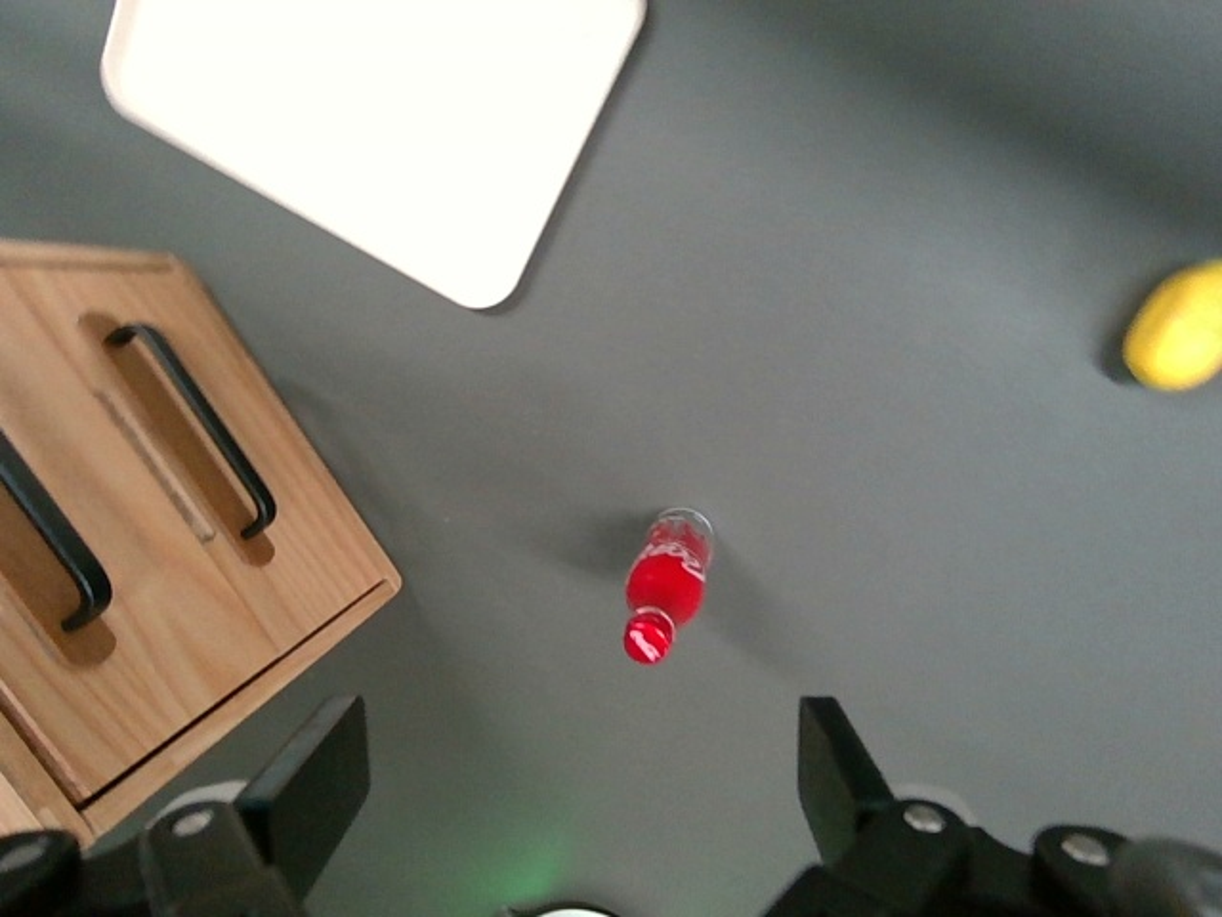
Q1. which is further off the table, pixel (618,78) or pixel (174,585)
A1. pixel (174,585)

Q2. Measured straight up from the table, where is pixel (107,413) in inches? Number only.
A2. 6.7

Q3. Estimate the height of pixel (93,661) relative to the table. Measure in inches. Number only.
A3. 11.2

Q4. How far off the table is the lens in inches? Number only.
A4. 22.6

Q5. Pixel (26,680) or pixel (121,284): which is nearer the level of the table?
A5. pixel (121,284)

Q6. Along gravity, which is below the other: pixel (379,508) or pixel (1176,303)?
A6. pixel (379,508)

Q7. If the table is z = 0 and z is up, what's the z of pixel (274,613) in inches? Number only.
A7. 6.1

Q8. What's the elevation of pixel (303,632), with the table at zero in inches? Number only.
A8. 5.6

